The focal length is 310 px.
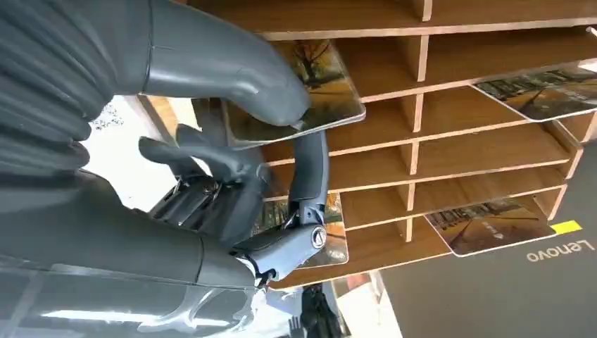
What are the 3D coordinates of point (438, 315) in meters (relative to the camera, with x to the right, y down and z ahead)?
(0.136, 0.141, 0.295)

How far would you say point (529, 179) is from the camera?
0.194 meters

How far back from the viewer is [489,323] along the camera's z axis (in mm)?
278

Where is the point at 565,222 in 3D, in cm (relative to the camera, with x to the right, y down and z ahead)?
(28.4, 5.5, 32.1)

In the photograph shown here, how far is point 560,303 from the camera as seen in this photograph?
273 millimetres

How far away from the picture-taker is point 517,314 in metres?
0.277

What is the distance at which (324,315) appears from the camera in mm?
1981

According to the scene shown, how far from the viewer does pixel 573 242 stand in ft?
1.000

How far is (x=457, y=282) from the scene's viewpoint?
31.2 centimetres

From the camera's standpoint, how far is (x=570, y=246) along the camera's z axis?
0.303m

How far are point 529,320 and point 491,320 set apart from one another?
0.031 metres

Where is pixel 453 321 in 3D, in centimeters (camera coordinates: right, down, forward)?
(14.8, 14.4, 28.8)

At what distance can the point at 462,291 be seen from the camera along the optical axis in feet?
0.997
